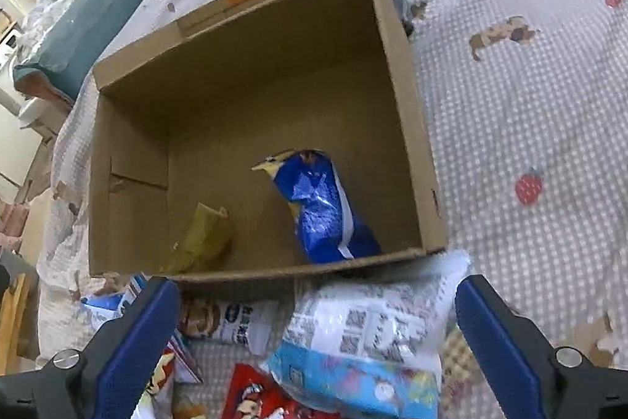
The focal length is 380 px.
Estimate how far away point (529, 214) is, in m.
0.227
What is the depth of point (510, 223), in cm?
23.1
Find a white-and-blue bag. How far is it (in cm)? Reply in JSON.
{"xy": [370, 353], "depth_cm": 17.5}
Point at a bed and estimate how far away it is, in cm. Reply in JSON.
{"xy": [610, 112], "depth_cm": 21.8}
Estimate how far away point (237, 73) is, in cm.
32.8
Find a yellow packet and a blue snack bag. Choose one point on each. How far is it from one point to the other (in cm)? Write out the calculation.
Yellow packet: pixel (203, 239), depth ≈ 27.6 cm
Blue snack bag: pixel (320, 205), depth ≈ 25.2 cm
Gap in the image plane ≈ 9.3 cm
Depth gap = 27.6 - 25.2 = 2.4 cm
Total distance = √(gap in the image plane² + depth gap²) = √(9.3² + 2.4²) = 9.6 cm
